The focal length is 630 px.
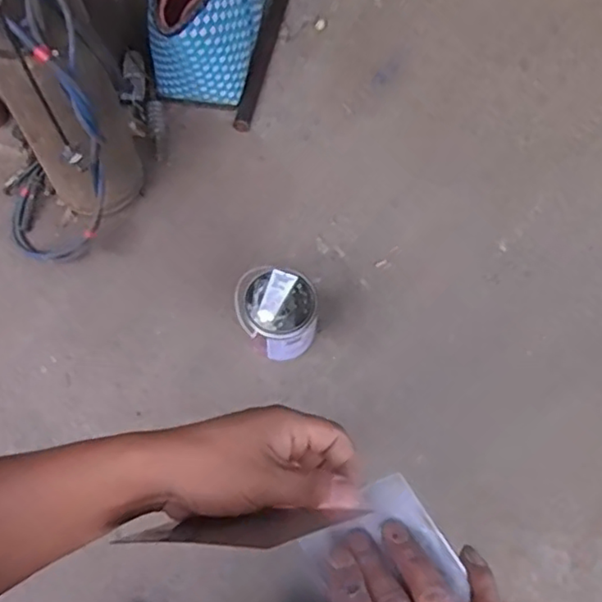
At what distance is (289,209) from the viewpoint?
1573 millimetres

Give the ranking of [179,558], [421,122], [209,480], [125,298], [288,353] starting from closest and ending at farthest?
[209,480] < [179,558] < [288,353] < [125,298] < [421,122]

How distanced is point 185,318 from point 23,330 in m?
0.39

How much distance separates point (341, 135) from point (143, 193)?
0.55 m

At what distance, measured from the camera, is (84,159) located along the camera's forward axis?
1.22 m

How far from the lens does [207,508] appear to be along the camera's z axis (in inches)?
13.94

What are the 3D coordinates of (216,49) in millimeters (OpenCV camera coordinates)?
(-206, -611, 1525)

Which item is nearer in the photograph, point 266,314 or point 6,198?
point 266,314

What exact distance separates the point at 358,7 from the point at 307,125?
49.2 centimetres

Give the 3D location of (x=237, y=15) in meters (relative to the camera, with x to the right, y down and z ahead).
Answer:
(-0.158, -0.700, 1.543)

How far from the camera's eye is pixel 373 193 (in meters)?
1.60

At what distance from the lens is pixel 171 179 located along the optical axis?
5.201 feet

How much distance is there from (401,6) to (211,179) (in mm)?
875

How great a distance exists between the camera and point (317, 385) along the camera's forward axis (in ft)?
4.70

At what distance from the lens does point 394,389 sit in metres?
1.43

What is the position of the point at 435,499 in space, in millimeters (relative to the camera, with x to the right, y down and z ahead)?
(280, 417, 1320)

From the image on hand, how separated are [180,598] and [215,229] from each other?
83.3 cm

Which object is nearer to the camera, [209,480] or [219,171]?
[209,480]

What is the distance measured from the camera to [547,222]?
63.14 inches

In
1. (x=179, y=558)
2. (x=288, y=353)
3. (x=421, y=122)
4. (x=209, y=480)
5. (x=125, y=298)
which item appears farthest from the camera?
(x=421, y=122)

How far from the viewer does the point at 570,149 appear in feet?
5.60

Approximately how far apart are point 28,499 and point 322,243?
1256 mm

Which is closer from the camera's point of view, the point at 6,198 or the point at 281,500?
the point at 281,500
